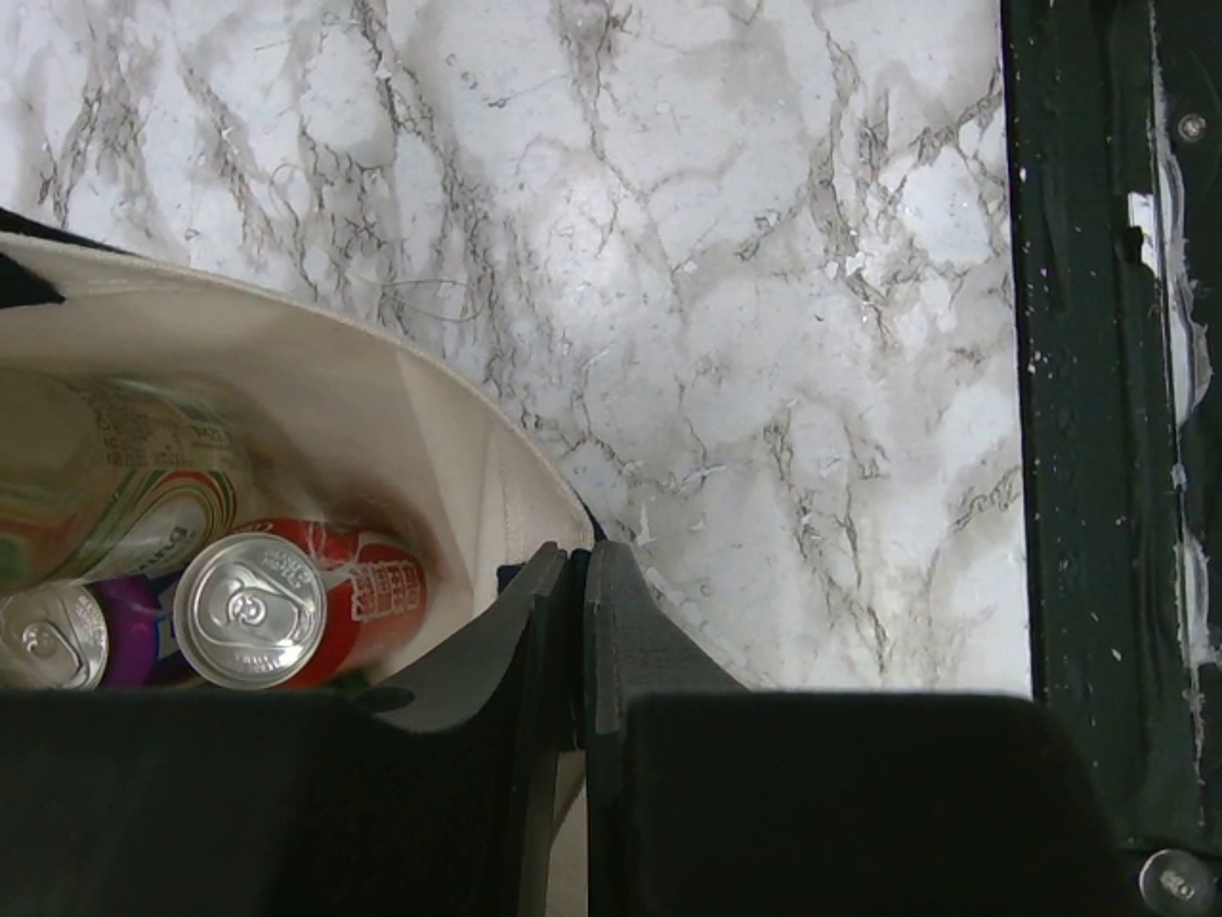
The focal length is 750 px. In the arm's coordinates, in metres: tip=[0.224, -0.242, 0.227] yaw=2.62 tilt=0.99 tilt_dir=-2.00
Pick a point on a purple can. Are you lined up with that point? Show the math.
Purple can: pixel (146, 658)
Where the gripper would land, going straight down: (661, 553)
Gap right in the image ≈ -0.180 m
Gap up in the image ≈ -0.036 m
Image right, in the arm's axes = (cos(yaw), sin(yaw)) = (cos(2.62), sin(2.62)) = (-0.867, 0.498)
Image up, in the arm's axes = (-sin(yaw), cos(yaw)) = (-0.498, -0.867)
Move = gap right · image right + gap up · image up = -0.180 · (-0.867, 0.498) + (-0.036) · (-0.498, -0.867) = (0.174, -0.058) m
New position = tip + move = (0.224, -0.242) + (0.174, -0.058) = (0.398, -0.300) m
Distance to move = √(0.174² + (-0.058)²) = 0.183 m
Lined up (within 0.02 m)? 0.183 ≥ 0.02, so no
